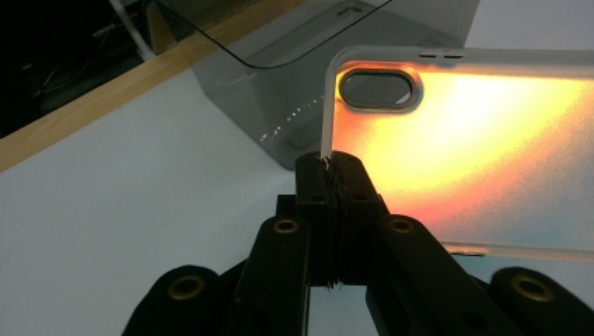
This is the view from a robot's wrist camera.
Q1. From this vantage point, how far off is the phone case at (484, 140)?
A1. ~102mm

Q2. How far is the surface at (383, 227) away from the phone case at (484, 140)?
A2. ~57mm

Q3. I want to know how far the surface at (67, 81) is from the camera.
A3. ~1579mm

Q4. does the camera sit more than 300mm from the box at (294, 90)
(yes/no)
A4. no

Q5. How far off is the surface at (116, 284) from whoever took this picture?
A5. ~209mm

Q6. Which object has the greater depth, the surface at (383, 227) or the surface at (65, 310)?
A6. the surface at (65, 310)

